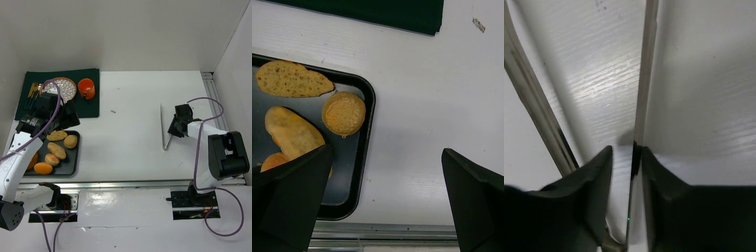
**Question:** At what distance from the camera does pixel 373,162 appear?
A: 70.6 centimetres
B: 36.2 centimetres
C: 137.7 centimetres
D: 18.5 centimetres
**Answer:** B

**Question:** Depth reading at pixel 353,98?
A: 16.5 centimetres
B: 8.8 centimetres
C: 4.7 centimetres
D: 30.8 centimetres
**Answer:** D

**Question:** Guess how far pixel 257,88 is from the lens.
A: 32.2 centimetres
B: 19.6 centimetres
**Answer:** A

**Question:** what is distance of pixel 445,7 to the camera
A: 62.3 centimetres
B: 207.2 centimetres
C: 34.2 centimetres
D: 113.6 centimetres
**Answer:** C

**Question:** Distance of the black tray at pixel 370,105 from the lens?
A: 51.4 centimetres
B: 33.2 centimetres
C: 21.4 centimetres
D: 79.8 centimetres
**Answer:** B

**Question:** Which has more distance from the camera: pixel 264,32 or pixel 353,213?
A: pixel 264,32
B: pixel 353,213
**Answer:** B

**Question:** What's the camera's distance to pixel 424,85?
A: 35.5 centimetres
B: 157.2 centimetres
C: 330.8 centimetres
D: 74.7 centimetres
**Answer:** A

